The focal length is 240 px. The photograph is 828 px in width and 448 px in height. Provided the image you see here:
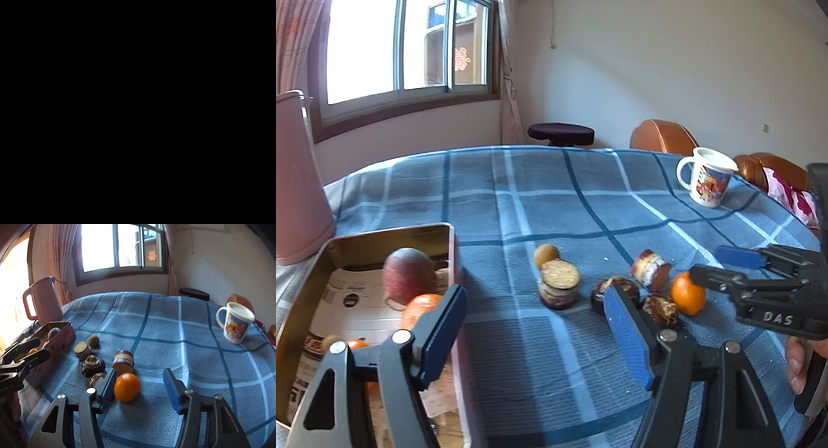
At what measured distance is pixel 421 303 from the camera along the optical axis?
5.38 inches

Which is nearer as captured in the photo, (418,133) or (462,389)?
(462,389)

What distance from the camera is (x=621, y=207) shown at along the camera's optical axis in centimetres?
36.7

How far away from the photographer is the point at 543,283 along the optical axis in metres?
0.19

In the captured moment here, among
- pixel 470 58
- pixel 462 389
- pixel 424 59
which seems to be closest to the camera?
pixel 462 389

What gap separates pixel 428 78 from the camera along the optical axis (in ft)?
4.20

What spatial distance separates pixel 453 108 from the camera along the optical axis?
150.6cm

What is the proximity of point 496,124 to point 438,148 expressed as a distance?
87.1 cm

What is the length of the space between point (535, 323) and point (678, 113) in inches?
101.59

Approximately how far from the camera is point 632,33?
1724 mm

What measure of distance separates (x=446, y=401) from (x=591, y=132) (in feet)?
6.96

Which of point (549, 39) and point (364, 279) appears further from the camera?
point (549, 39)

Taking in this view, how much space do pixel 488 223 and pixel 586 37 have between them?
248.8cm

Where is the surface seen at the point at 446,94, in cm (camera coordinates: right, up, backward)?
(-74.9, 94.9, -144.2)

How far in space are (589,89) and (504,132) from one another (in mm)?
986

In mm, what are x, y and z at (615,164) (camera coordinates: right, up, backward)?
(123, 113, -436)

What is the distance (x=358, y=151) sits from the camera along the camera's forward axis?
84.0cm

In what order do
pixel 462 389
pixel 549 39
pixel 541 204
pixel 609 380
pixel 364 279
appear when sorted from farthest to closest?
pixel 549 39 > pixel 541 204 > pixel 364 279 > pixel 609 380 > pixel 462 389

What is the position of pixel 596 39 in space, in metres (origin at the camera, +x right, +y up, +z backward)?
(0.485, 1.844, -1.854)

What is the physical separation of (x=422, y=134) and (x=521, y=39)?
1.66m

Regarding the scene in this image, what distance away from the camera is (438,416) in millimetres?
101

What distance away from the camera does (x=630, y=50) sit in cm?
183.0

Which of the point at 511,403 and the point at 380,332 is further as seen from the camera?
the point at 380,332
